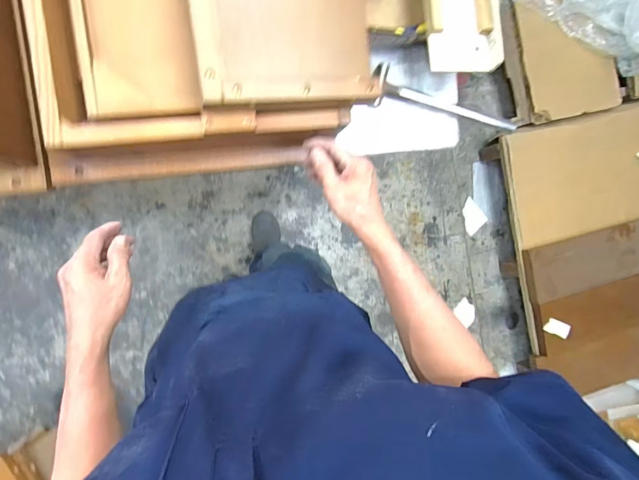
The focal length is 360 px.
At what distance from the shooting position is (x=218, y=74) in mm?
367

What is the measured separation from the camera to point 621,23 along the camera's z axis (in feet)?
4.499

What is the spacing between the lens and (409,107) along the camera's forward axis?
605 mm

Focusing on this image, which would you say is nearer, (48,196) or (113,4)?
(113,4)

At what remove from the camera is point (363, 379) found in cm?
25.0

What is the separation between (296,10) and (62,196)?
3.686 feet

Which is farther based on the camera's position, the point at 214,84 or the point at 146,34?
the point at 146,34

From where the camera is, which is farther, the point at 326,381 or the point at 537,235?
the point at 537,235

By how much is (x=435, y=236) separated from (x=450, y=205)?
0.449 feet

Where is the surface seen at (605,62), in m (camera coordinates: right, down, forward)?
(1.112, -0.691, 1.453)

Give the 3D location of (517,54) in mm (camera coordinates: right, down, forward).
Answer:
(750, -704, 1403)

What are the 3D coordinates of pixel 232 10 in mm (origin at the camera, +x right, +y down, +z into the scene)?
(-94, -246, 387)

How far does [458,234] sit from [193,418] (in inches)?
55.38

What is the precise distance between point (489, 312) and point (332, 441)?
153.0cm

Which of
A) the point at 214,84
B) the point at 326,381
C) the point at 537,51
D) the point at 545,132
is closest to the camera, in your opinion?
the point at 326,381

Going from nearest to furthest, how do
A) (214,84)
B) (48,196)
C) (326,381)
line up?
(326,381) → (214,84) → (48,196)

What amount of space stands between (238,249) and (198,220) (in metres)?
0.177

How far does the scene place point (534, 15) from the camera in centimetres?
137.7

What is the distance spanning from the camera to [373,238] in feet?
1.342

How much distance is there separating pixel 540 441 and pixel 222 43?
0.423 meters

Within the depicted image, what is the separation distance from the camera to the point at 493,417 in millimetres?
217

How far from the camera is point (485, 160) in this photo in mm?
1485

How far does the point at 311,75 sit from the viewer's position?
1.318 ft
